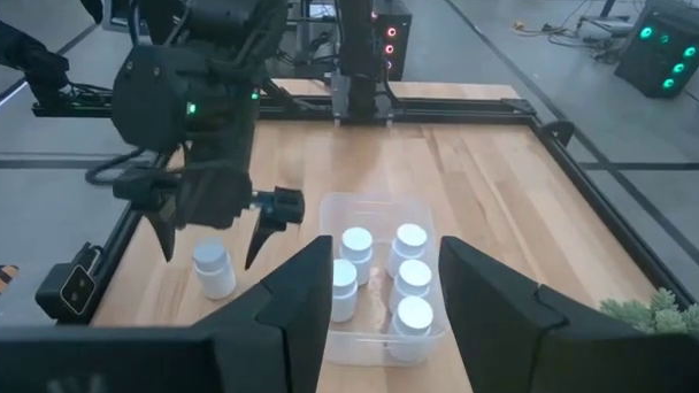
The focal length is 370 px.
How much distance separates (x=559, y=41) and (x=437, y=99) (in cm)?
396.6

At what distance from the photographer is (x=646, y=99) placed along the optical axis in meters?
3.029

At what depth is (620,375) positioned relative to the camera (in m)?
0.039

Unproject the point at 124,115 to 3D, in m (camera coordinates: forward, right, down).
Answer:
(0.280, -0.171, -0.062)

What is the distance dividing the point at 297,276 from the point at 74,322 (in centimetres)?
46.3

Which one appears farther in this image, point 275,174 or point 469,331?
point 275,174

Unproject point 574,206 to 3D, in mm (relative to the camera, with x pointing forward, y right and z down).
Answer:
(617, 378, 16)

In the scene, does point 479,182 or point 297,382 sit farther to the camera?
point 479,182

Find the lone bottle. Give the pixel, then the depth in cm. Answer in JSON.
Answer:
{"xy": [212, 269], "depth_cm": 41.7}

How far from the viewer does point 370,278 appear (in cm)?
48.8

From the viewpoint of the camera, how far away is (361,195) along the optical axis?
0.607 metres

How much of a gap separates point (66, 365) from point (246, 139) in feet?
1.072

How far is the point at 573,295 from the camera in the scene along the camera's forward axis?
1.590 ft

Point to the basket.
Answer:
(381, 205)

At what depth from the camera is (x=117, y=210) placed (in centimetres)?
58.6

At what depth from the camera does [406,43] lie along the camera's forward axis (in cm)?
272.7

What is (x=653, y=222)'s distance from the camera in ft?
6.337

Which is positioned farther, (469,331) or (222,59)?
(222,59)

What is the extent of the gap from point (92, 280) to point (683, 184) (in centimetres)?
290.8
